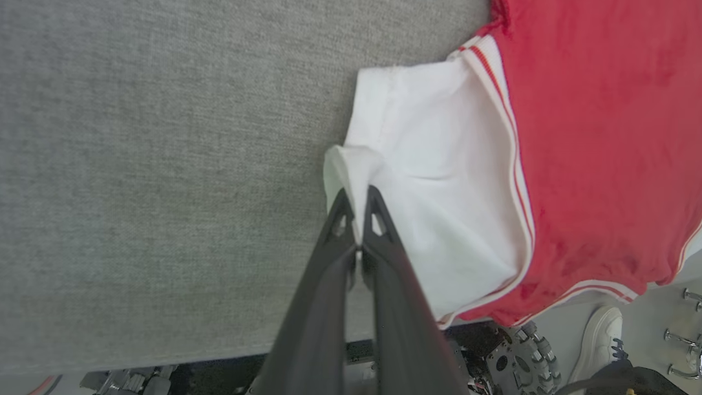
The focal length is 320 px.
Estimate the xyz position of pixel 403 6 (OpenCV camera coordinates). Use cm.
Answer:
(2.2, -7.9, 12.5)

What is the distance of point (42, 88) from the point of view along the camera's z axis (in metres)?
0.09

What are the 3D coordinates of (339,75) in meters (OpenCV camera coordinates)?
(-0.005, -0.048, 0.121)

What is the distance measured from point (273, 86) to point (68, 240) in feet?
0.29

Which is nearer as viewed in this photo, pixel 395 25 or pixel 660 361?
pixel 395 25

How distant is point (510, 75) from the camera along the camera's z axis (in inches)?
5.97

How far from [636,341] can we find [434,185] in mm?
1480

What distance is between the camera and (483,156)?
146 millimetres

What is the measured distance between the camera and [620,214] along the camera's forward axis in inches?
8.47

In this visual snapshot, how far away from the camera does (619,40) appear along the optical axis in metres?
0.18

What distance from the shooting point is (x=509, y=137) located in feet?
0.47

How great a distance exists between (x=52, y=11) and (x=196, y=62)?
0.04 m

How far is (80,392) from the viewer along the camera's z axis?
0.39 m

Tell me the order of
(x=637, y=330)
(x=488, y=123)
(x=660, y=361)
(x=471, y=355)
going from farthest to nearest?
(x=660, y=361), (x=637, y=330), (x=471, y=355), (x=488, y=123)

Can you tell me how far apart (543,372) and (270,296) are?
0.54 m

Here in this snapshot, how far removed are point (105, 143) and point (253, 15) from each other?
0.213 feet

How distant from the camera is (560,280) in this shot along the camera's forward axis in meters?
0.21

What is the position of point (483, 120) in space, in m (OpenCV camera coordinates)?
(0.060, -0.035, 0.142)

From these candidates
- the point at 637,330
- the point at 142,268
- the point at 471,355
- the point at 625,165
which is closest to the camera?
the point at 142,268

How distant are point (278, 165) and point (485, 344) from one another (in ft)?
1.67

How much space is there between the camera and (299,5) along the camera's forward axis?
109mm

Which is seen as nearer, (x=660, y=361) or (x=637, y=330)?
(x=637, y=330)

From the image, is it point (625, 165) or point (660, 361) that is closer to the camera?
point (625, 165)
